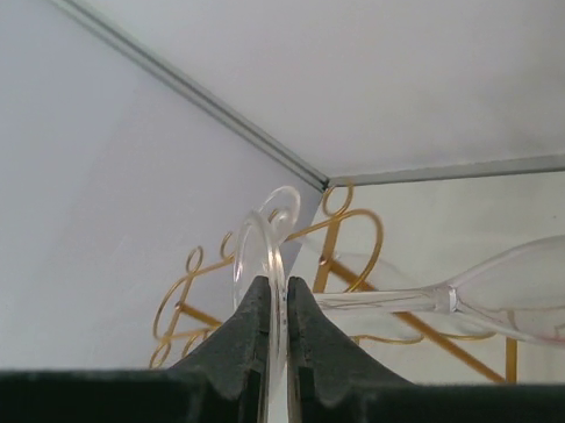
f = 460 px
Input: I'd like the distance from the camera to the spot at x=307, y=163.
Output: 103.1 cm
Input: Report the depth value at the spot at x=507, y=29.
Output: 47.7 cm
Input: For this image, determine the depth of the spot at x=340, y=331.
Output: 9.6 cm
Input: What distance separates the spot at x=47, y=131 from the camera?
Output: 77.4 cm
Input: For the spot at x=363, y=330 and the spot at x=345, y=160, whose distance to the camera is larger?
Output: the spot at x=345, y=160
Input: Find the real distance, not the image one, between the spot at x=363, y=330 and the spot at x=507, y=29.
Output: 46.9 cm
